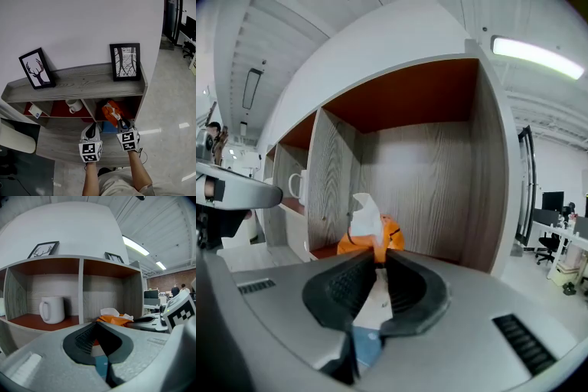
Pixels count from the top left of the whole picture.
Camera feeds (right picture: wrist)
I'd like to know the distance between the surface at (x=466, y=255) and the surface at (x=326, y=96). Answer in cm. Digits only.
=> 69.9
In three-dimensional space, how far apart are the surface at (x=327, y=181) and the surface at (x=452, y=259) in cm? Digits only.
=> 27.6
Distance of the surface at (x=466, y=255) from the lens in cm? Digits only.
=> 14.7
Is the separation between the surface at (x=326, y=96) and the camera under 30 centimetres? Yes or no?
=> no
